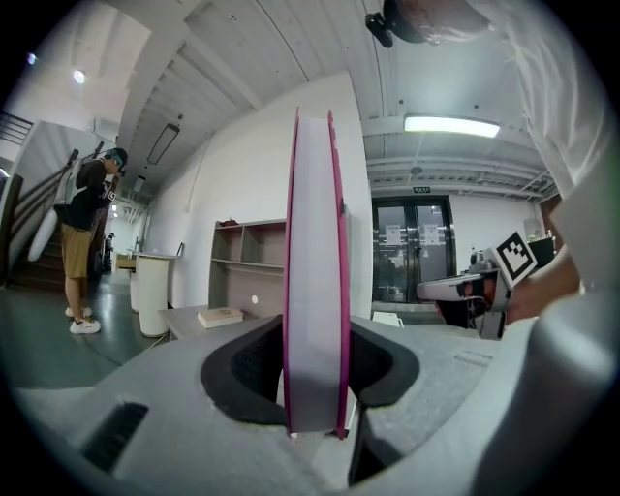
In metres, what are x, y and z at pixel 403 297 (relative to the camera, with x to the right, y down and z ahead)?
(2.050, 1.186, 2.799)

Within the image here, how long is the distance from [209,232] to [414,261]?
3.645 meters

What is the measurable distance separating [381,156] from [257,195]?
2300 mm

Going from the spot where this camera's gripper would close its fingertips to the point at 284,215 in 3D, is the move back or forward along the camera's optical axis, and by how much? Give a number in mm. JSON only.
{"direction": "forward", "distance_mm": 740}

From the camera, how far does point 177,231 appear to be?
5.004 ft

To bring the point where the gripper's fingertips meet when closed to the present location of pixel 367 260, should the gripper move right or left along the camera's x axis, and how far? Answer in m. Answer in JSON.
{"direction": "right", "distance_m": 0.250}

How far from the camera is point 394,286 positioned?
9.572ft

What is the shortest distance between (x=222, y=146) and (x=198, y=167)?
0.553m

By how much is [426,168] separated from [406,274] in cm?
219.9

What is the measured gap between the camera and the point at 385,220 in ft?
10.581

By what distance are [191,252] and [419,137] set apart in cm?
310.5

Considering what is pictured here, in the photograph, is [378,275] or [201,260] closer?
[201,260]

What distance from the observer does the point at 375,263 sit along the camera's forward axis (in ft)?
10.375

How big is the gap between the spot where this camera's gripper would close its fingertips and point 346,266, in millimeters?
49

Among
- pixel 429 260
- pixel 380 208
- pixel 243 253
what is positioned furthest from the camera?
pixel 380 208

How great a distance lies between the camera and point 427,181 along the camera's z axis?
2.564 m

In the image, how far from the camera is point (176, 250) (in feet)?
4.781

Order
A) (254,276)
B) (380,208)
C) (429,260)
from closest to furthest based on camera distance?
(254,276), (429,260), (380,208)

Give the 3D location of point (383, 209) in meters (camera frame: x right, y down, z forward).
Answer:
(1.757, -0.834, 3.273)

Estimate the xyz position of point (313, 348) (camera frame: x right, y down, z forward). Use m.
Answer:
(0.002, 0.061, 0.075)

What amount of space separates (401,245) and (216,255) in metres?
3.418

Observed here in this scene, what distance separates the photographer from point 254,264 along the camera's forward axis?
28.28 inches

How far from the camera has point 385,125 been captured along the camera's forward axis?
145.1cm

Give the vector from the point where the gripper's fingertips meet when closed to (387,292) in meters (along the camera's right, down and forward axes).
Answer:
(1.722, 1.017, 2.843)

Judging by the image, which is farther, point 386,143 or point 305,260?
point 386,143

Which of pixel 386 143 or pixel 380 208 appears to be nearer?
pixel 386 143

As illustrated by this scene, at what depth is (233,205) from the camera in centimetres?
106.6
